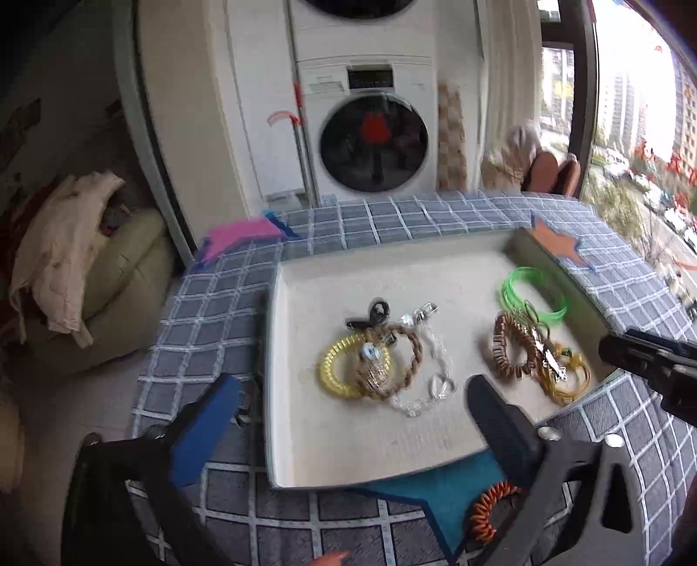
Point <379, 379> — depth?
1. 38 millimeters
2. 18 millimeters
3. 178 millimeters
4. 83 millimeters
3
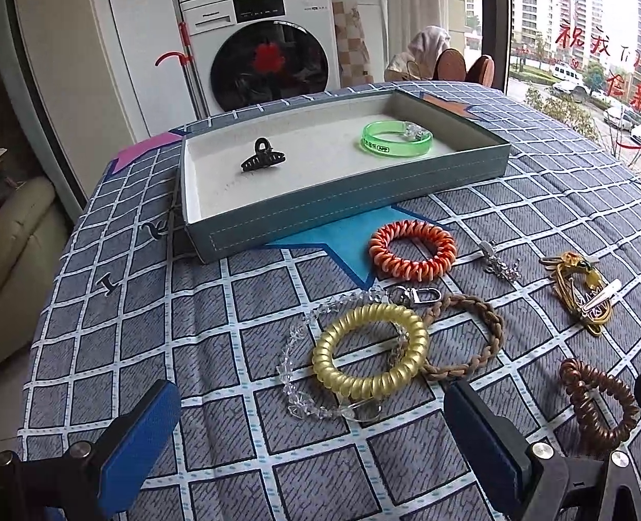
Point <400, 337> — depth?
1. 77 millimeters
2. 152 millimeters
2
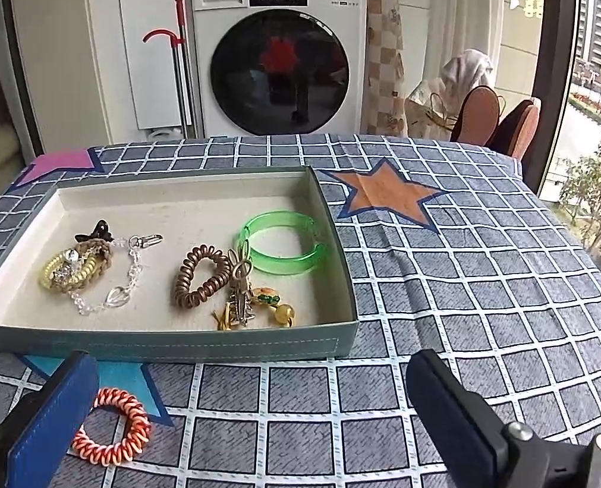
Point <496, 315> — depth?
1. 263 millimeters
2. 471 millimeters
1
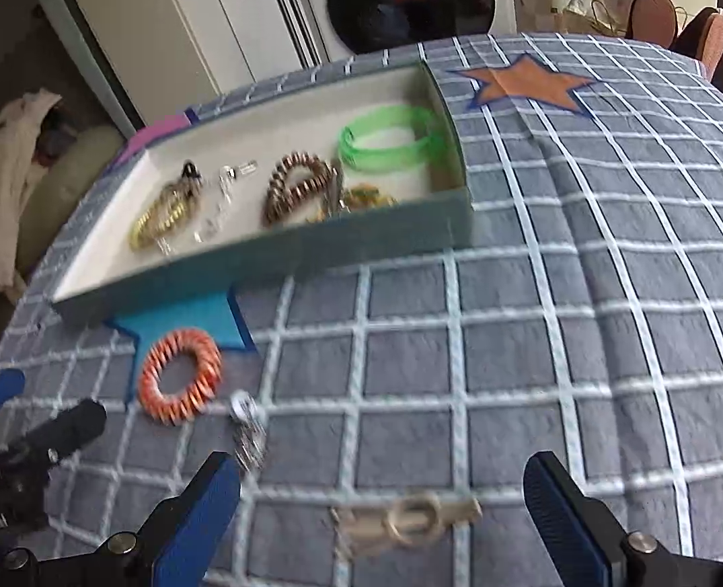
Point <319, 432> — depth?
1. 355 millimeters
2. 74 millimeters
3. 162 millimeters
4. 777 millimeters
3
